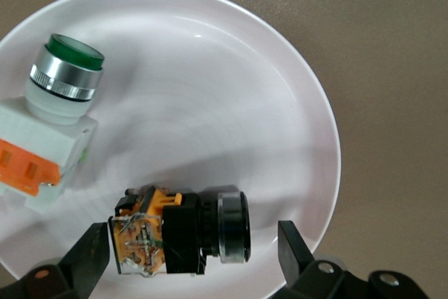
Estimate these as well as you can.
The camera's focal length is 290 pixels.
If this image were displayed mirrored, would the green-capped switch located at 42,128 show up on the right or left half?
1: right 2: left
1
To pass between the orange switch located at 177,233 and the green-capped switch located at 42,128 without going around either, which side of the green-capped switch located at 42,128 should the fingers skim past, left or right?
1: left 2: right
2
